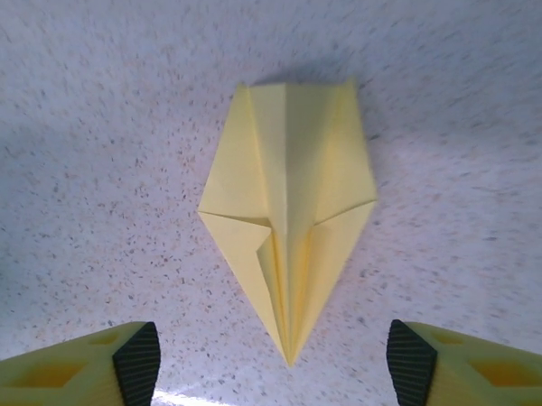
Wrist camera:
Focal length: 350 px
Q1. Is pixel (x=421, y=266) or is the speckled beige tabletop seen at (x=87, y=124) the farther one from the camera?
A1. The speckled beige tabletop seen at (x=87, y=124)

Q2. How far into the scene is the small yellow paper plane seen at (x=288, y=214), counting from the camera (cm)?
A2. 22.3 centimetres

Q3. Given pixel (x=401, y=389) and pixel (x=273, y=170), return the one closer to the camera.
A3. Pixel (x=401, y=389)

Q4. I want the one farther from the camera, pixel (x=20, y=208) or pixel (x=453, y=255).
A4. Pixel (x=20, y=208)

